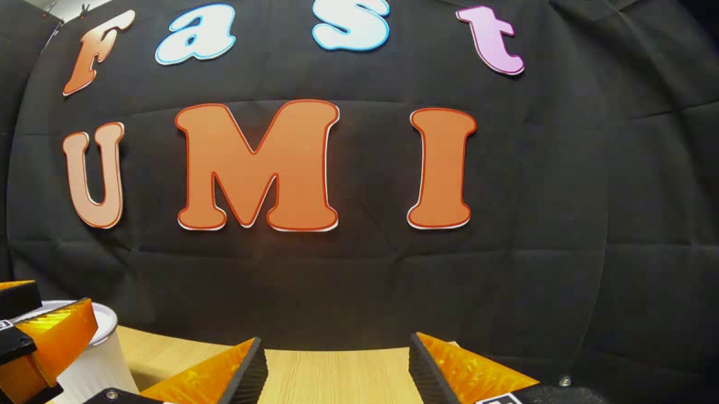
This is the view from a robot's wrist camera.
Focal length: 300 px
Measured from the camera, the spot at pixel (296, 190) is 623 millimeters away.
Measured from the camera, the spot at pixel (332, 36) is 621 millimeters away.
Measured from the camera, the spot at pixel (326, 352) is 645 millimeters away.
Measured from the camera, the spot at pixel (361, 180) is 643 millimeters away.
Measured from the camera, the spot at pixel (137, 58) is 561 millimeters away.
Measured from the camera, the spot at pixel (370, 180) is 645 millimeters away.
